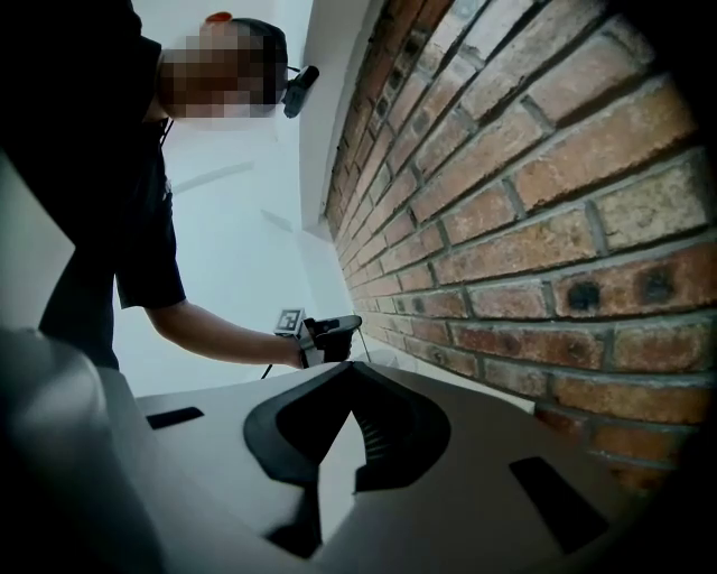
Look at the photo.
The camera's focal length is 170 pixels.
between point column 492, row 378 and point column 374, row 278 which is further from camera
The more distant is point column 374, row 278.
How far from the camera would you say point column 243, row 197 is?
Point column 243, row 197 sits about 100.1 centimetres away.
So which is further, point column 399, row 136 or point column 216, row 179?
The more distant is point column 216, row 179.
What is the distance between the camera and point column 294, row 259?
102.5 centimetres or so.
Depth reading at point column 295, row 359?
31.9 centimetres or so.
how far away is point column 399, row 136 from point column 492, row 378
Just about 44.4 centimetres.
